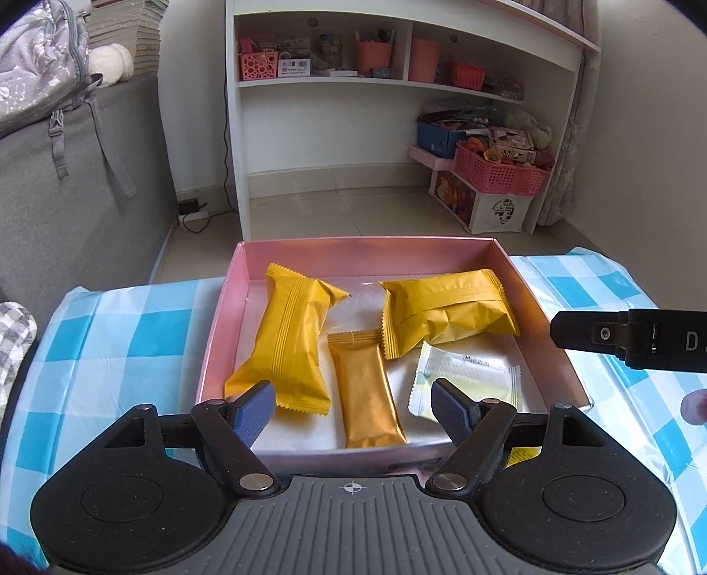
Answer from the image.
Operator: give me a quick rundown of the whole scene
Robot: A black gripper is facing a pink box with wrapped packets in it, set on a blue-and-white checked cloth. Behind it is a white shelf unit with small baskets and containers on it, and a pile of stuff in boxes and baskets on the tiled floor. There's a grey upholstered piece of furniture on the left with a bag on top.
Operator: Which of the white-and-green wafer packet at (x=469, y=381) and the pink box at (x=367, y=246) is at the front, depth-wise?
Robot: the white-and-green wafer packet
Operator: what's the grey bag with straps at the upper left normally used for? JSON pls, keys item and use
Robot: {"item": "grey bag with straps", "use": "carrying belongings"}
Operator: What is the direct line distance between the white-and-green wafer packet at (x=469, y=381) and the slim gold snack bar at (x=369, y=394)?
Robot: around 7.3 cm
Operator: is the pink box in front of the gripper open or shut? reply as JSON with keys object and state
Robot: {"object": "pink box", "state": "open"}
